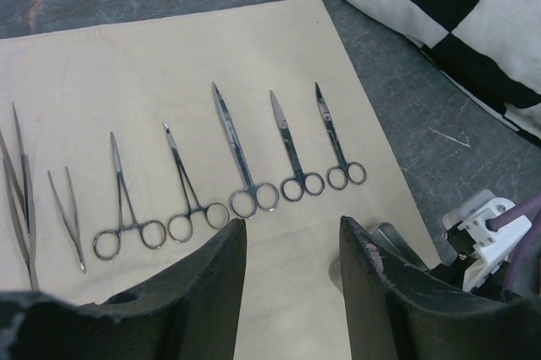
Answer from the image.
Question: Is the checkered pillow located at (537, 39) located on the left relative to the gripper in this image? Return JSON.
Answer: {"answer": false}

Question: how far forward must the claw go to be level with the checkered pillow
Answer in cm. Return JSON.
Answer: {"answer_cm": 28.9}

